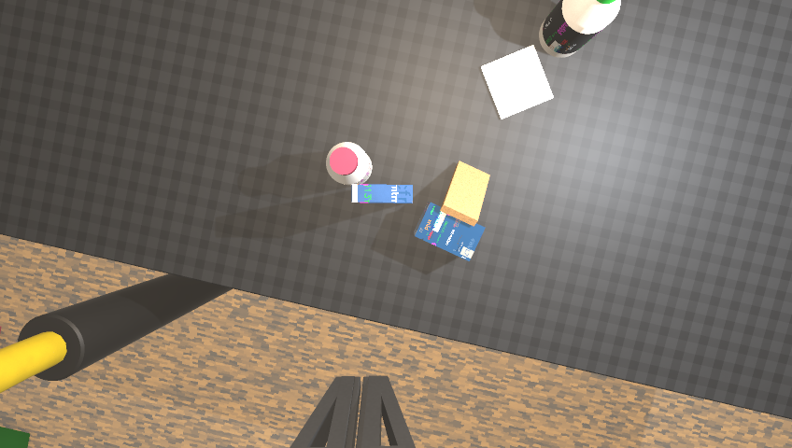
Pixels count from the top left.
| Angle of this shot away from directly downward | 3° |
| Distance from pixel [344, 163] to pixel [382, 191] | 6.5 cm |
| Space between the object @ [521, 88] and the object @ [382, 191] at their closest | 14.6 cm |
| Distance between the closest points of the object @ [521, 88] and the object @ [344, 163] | 17.6 cm |
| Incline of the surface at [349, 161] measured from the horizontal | 0° |
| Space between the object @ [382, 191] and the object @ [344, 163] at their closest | 0.5 cm |
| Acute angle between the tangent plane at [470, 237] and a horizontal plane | 0° |
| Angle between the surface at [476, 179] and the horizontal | 46° |
